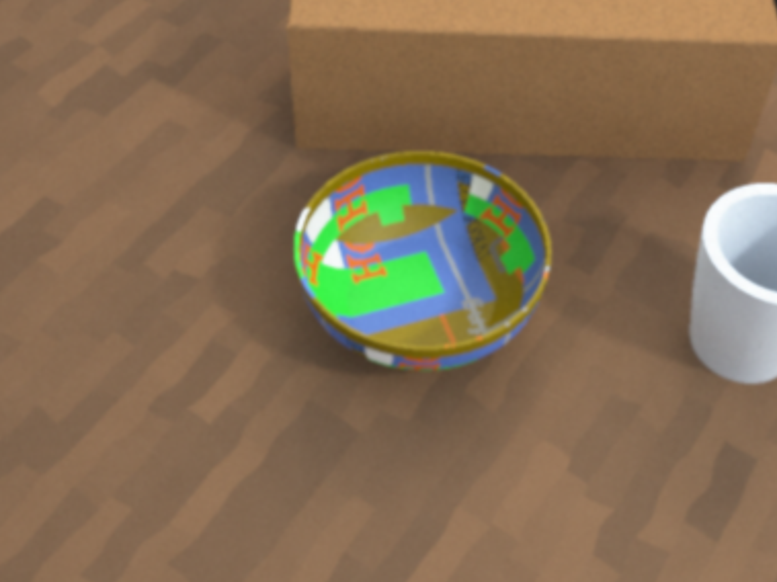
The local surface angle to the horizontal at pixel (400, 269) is 0 degrees.
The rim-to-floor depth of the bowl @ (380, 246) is 1.2in.
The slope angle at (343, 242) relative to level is 46 degrees.
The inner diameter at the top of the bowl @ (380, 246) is 3.4in.
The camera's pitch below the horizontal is 53 degrees.
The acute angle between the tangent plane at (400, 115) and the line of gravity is 0 degrees.
